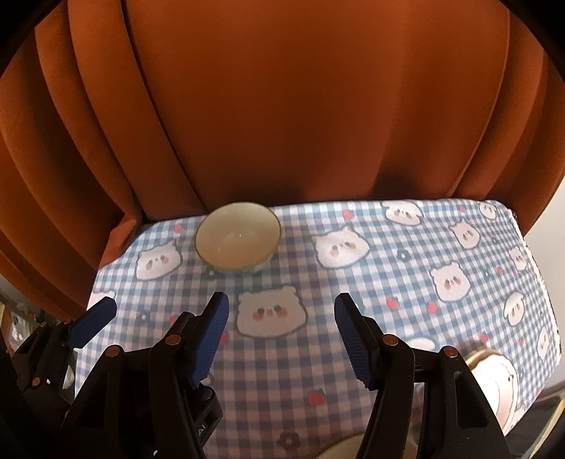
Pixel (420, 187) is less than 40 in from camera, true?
yep
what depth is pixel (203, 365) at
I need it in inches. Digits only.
2.8
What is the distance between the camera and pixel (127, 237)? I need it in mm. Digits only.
366
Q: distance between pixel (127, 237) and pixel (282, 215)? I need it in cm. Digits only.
32.5
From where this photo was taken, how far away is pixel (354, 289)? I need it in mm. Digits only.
320
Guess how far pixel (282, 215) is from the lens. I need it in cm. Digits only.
41.9
